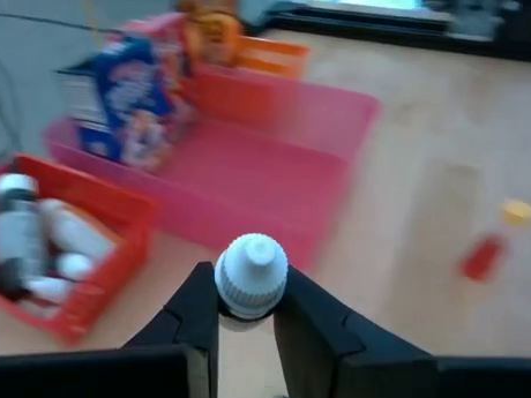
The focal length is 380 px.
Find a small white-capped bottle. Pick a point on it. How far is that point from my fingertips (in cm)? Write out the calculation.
Where the fingertips would meet: pixel (246, 276), depth ≈ 11.0 cm
Small white-capped bottle: pixel (251, 275), depth ≈ 8.0 cm
Forward = object depth − fingertip depth = 8.0 − 11.0 = -3.0 cm
Right of the fingertips ≈ -0.2 cm
Down from the fingertips ≈ -0.5 cm
Straight-line distance = √(forward² + right² + down²) = √((-3.0)² + (-0.2)² + (-0.5)²) = 3.0 cm
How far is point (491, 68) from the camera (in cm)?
49.6
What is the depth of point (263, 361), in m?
0.236
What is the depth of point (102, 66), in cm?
27.7
